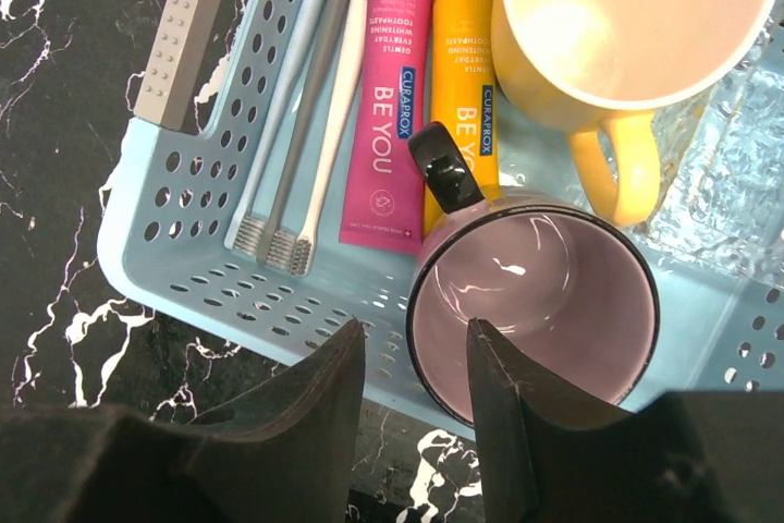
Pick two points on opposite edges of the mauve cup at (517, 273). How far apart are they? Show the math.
Physical size ≈ 7.9 cm
Opposite edges: (416, 273), (651, 275)
Size in pixels = sqrt((651 - 416)^2 + (275 - 273)^2) = 235 px
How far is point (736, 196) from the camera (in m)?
0.24
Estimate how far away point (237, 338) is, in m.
0.18
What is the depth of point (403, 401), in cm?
17.9
